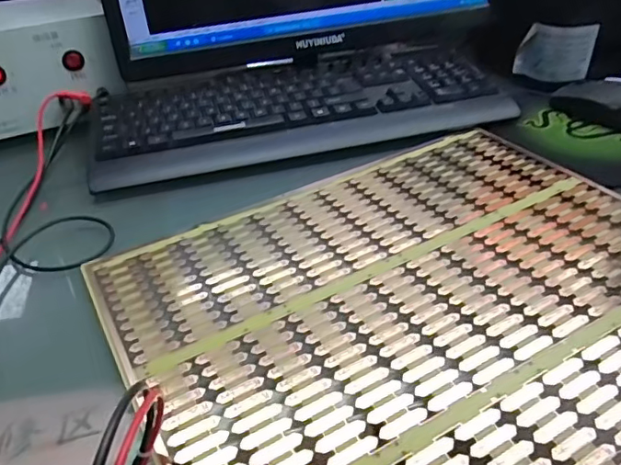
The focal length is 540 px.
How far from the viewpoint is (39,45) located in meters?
0.549

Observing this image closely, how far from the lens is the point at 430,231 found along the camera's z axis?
0.423 metres

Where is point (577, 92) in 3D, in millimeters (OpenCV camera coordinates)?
(287, -151, 589)

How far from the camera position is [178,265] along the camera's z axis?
403 millimetres

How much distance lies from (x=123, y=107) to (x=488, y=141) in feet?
1.244

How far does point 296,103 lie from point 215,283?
0.255 meters

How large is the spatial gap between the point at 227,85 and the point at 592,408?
46.7 centimetres

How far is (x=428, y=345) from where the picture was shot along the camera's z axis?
33.2cm

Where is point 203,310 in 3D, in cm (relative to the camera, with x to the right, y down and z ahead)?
(-7.3, 5.3, 36.2)

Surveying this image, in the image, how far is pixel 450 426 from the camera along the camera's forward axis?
0.287 meters

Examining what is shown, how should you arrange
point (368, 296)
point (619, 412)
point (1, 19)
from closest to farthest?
point (619, 412) < point (368, 296) < point (1, 19)

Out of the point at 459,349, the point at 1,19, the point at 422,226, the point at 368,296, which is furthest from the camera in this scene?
the point at 1,19

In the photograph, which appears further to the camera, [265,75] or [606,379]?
[265,75]

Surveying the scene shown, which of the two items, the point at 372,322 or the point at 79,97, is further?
the point at 79,97

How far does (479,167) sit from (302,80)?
0.727 feet

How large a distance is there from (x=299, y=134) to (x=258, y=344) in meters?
0.276

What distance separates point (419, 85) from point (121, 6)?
0.323 metres

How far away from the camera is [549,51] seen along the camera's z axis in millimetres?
607

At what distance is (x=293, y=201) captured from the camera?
0.466 metres

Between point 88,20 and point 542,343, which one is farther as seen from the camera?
point 88,20

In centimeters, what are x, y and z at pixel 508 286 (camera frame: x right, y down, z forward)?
(13.5, 3.7, 37.2)

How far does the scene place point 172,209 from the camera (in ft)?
1.771

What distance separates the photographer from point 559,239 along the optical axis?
41.1 centimetres
